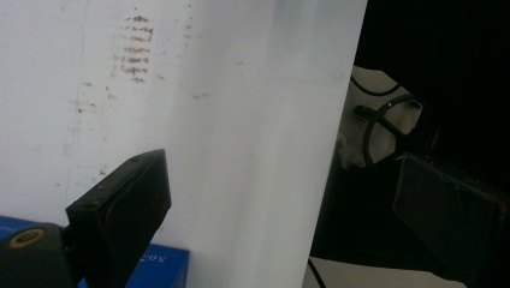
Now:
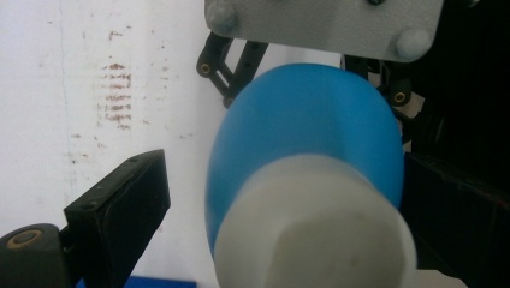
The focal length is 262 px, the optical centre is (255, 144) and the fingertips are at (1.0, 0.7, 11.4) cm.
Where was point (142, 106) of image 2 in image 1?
[160, 61]
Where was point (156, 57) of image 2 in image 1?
[182, 14]
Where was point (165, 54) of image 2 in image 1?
[191, 13]
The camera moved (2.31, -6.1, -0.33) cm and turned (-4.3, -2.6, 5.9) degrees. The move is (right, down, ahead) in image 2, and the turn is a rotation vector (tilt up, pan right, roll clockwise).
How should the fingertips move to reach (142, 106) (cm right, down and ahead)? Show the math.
In image 1: (160, 61)
Lens distortion: small
Without the rotation = (160, 61) rotated by (4.3, 2.6, -5.9) degrees = (162, 50)
Parallax in y = 50 − 106 = -56 px
Pixels from centre = 50 − 144 = -94 px
Depth = (focal length × move down − pixels from centre × move ahead) ÷ parallax = (262 × (-6.1) − (-94) × (-0.33)) ÷ (-56) = (-1598.2 − 31.02) ÷ (-56) = -1629.22 ÷ (-56) = 29.1 cm
Right of the camera = (x − centre x) × depth ÷ focal length = (142 − 255) × 29.1 ÷ 262 = -12.6 cm
Down from the camera = (y − centre y) × depth ÷ focal length = (106 − 144) × 29.1 ÷ 262 = -4.2 cm
Offset = (right, down, depth) − fingertips = (-12.6, -4.2, 29.1) − (1.0, 0.7, 11.4) = (-13.6, -4.9, 17.7) cm
Between the fingers? no
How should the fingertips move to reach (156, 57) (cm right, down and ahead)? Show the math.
In image 1: (182, 14)
Lens distortion: small
Without the rotation = (182, 14) rotated by (4.3, 2.6, -5.9) degrees = (178, -2)
Parallax in y = -2 − 57 = -59 px
Pixels from centre = -2 − 144 = -146 px
Depth = (focal length × move down − pixels from centre × move ahead) ÷ parallax = (262 × (-6.1) − (-146) × (-0.33)) ÷ (-59) = (-1598.2 − 48.18) ÷ (-59) = -1646.38 ÷ (-59) = 27.9 cm
Right of the camera ≈ -10.6 cm
Down from the camera ≈ -9.5 cm
Offset = (right, down, depth) − fingertips = (-10.6, -9.5, 27.9) − (1.0, 0.7, 11.4) = (-11.6, -10.2, 16.5) cm
Between the fingers? no
